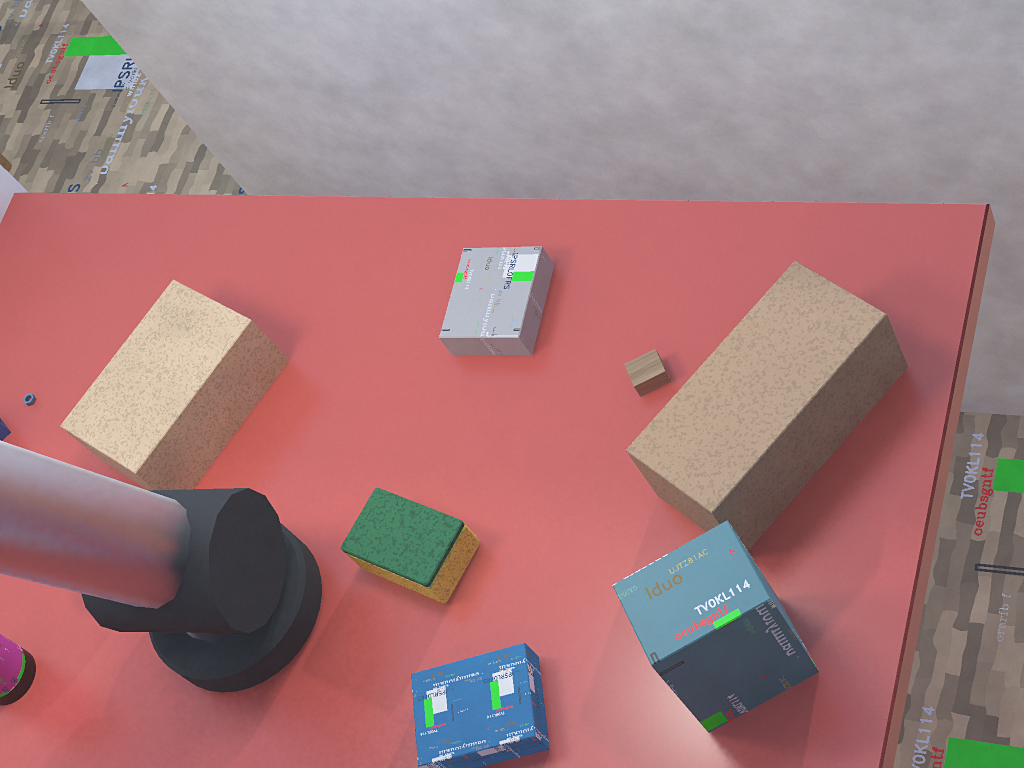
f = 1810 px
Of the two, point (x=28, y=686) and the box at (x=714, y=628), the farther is point (x=28, y=686).
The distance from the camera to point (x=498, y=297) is 1.44 m.
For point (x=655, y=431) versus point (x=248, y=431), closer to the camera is point (x=655, y=431).
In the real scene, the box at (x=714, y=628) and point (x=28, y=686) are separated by 0.62 m, point to point.
